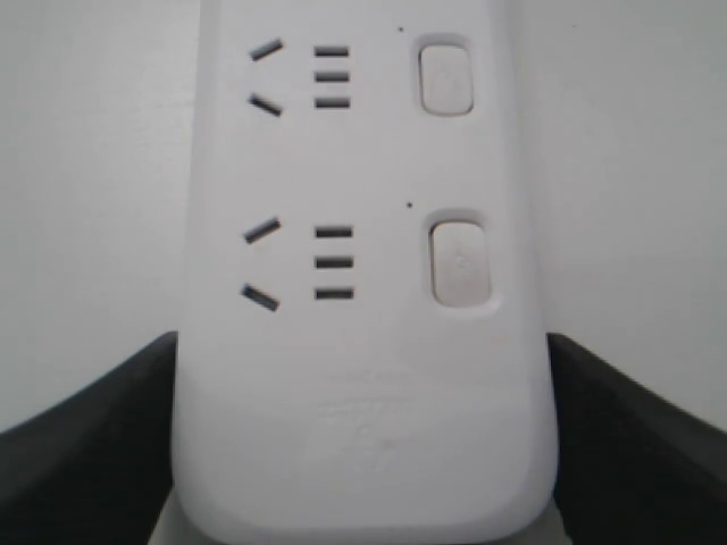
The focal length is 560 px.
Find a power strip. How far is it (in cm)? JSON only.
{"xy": [365, 402], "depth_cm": 9.7}
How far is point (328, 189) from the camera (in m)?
0.109
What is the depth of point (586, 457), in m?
0.098
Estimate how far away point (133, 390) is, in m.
0.091
